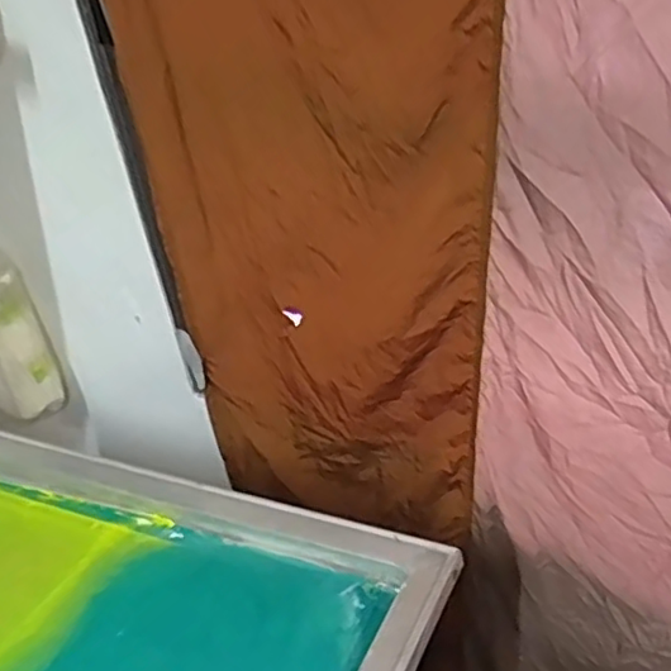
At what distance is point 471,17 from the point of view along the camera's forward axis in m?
0.583

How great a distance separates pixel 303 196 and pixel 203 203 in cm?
13.2

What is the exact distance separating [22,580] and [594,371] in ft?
1.879

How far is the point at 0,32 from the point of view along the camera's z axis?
889 millimetres

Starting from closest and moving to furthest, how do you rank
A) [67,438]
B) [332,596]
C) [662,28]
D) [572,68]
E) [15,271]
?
[662,28], [572,68], [332,596], [15,271], [67,438]

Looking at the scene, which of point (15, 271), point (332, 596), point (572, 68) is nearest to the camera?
point (572, 68)

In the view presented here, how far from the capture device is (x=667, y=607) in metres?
0.703

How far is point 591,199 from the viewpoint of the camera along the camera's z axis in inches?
22.60

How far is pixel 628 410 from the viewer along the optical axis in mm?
630

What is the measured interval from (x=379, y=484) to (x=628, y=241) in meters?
0.519

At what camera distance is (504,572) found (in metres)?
0.860

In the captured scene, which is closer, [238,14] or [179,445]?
[238,14]

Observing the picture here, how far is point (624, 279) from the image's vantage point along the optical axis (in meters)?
0.575

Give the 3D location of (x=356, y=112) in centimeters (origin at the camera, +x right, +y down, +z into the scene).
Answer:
(2.6, -19.3, 69.2)

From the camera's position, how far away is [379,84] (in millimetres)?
664

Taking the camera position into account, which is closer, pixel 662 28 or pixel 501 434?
pixel 662 28

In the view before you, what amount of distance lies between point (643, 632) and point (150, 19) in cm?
80.6

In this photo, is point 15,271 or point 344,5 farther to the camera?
point 15,271

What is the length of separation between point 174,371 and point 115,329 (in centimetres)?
9.6

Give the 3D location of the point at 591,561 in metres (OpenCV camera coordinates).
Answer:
(0.289, 0.255, 0.746)

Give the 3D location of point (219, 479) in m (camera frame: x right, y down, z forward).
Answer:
(-0.172, 0.231, 1.137)

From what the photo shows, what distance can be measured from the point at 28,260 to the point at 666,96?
0.892m

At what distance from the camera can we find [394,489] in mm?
958
